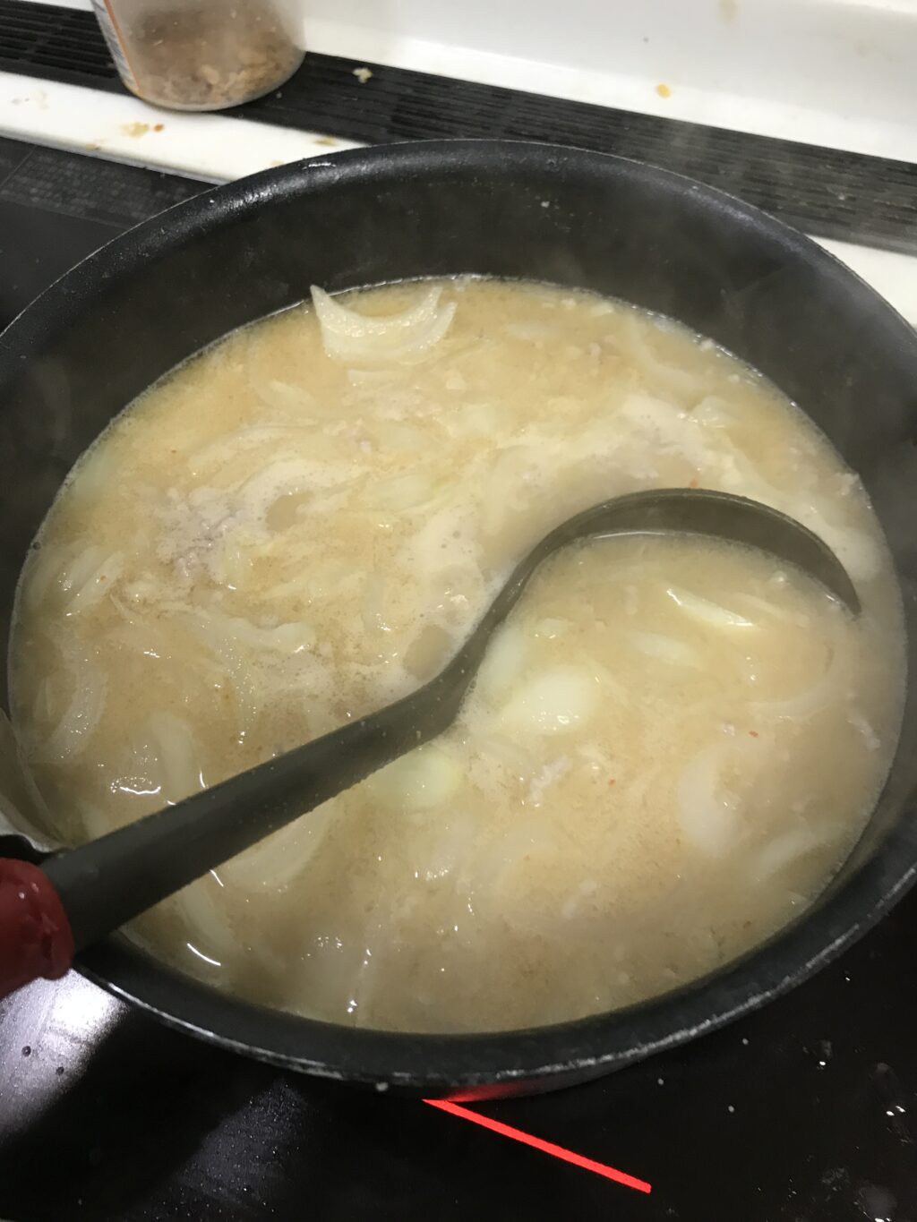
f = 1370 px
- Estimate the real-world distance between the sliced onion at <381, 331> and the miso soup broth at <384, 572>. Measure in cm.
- ~8.2cm.
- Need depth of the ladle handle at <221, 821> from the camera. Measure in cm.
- ~24.1cm.
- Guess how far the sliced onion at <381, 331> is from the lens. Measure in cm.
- ~39.2cm.
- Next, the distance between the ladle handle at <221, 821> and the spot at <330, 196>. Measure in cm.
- ~19.3cm.
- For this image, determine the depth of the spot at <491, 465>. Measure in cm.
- ~36.8cm.
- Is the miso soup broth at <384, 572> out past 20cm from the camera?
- Yes.
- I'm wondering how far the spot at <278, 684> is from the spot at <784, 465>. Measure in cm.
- ~14.8cm.
